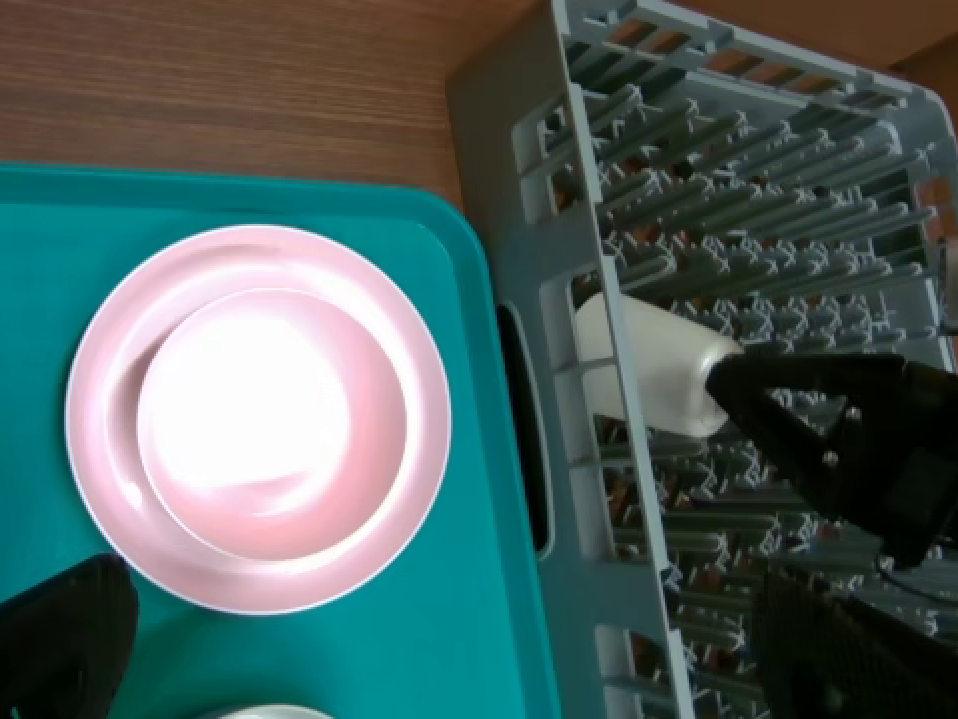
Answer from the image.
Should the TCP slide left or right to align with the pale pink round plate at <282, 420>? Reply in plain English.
Horizontally, the pale pink round plate at <282, 420> is offset from the gripper to the left.
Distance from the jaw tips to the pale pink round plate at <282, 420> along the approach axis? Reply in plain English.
Counting only the direction the gripper points, the pale pink round plate at <282, 420> is ahead of the jaw tips by 0.207 m.
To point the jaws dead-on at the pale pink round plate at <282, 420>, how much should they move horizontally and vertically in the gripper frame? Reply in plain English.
To line the gripper up with the pale pink round plate at <282, 420> in its own frame, it should move 0.082 m to the left and 0.097 m down.
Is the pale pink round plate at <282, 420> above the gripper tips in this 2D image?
Yes.
